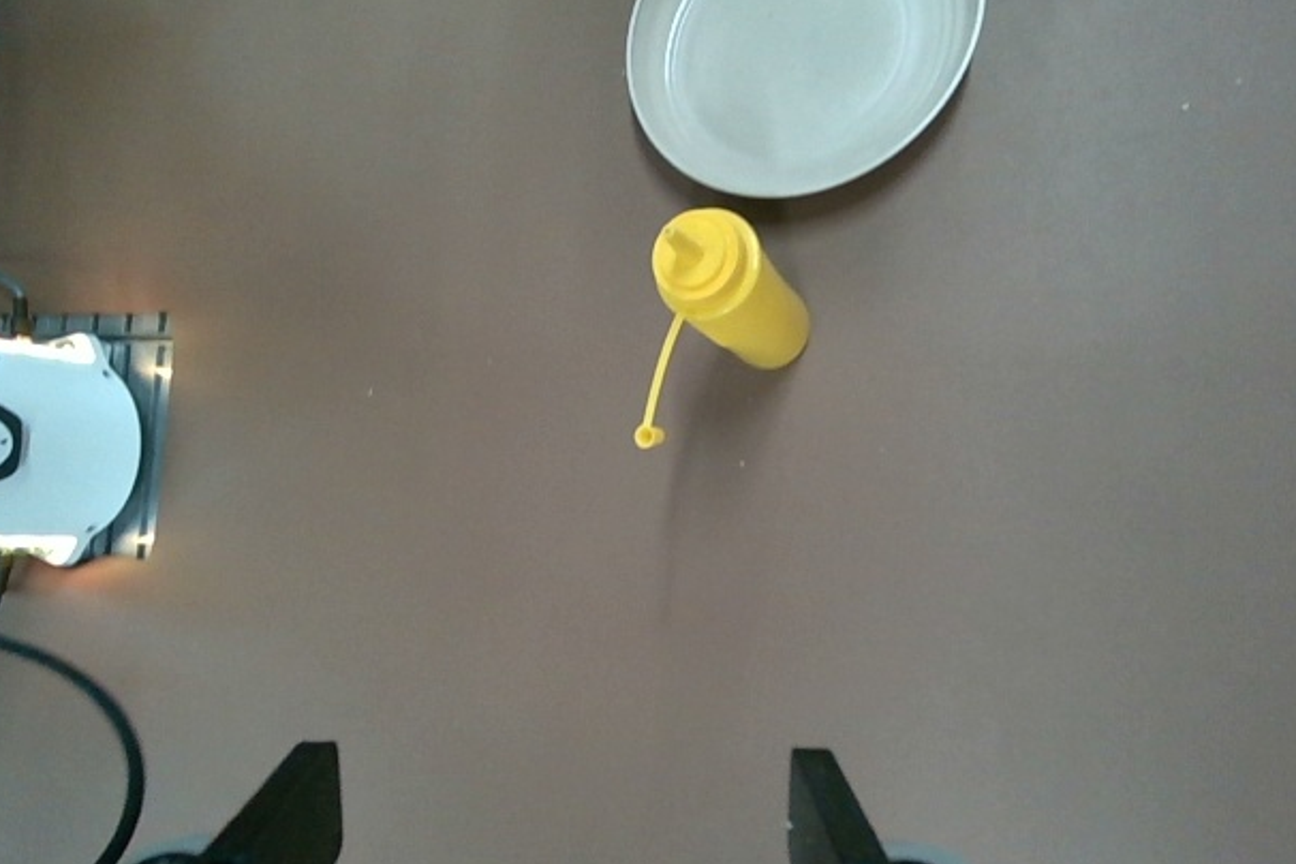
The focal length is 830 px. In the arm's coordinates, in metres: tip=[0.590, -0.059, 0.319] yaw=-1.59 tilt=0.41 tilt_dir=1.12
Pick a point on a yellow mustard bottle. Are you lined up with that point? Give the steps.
Yellow mustard bottle: pixel (717, 279)
Going straight down, the gripper lands at: (812, 602)
Error right in the image ≈ -0.016 m
Error up in the image ≈ 0.148 m
Image right, in the arm's axes = (cos(yaw), sin(yaw)) = (cos(-1.59), sin(-1.59)) = (-0.019, -1.000)
Image up, in the arm's axes = (-sin(yaw), cos(yaw)) = (1.000, -0.019)
Move = error right · image right + error up · image up = -0.016 · (-0.019, -1.000) + 0.148 · (1.000, -0.019) = (0.148, 0.013) m
Target = tip + move = (0.590, -0.059) + (0.148, 0.013) = (0.738, -0.046) m
Distance to move = √(0.148² + 0.013²) = 0.149 m
Lined up (within 0.02 m)? 0.149 ≥ 0.02, so no
